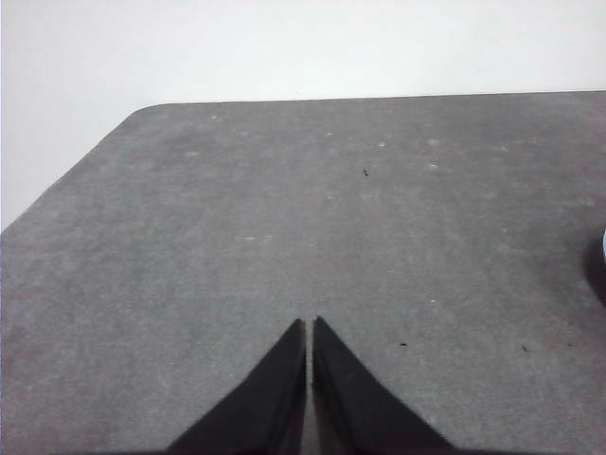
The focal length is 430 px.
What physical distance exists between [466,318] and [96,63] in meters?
0.656

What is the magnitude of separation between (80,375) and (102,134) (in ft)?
1.862

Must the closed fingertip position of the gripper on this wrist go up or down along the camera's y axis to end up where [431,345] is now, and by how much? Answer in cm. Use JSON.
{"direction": "down", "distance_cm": 4.3}

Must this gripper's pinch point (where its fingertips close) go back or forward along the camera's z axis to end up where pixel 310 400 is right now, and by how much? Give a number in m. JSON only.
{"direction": "forward", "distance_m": 0.114}

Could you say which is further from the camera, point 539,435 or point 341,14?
point 341,14

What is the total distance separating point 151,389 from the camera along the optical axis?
0.245 meters

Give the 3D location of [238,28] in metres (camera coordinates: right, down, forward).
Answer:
(-0.108, -0.298, 0.646)

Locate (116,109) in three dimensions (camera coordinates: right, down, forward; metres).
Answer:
(-0.313, -0.192, 0.701)

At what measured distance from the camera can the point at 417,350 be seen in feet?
0.868

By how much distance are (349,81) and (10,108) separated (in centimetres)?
54.8

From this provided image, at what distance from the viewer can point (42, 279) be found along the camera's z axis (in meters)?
0.330

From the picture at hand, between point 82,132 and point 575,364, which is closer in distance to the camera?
point 575,364

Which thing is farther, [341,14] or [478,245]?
[341,14]

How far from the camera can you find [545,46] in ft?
2.178

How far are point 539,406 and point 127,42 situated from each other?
0.691 m

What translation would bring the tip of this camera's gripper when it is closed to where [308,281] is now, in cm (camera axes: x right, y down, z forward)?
(-0.2, 1.0, 19.8)

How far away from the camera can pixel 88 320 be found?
29.2 centimetres

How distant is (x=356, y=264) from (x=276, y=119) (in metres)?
0.362

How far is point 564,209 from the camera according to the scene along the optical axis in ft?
1.309

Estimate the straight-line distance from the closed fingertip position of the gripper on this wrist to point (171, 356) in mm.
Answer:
172

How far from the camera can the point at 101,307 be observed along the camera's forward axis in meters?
0.303

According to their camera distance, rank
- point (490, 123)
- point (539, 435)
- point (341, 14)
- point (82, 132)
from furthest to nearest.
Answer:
point (82, 132), point (341, 14), point (490, 123), point (539, 435)

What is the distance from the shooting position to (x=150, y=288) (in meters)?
0.319

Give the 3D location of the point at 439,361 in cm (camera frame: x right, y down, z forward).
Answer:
(7.7, 8.0, 25.7)

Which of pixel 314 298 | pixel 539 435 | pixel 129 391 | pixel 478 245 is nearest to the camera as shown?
pixel 539 435

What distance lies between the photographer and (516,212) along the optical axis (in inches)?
15.55

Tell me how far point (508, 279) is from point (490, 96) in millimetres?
472
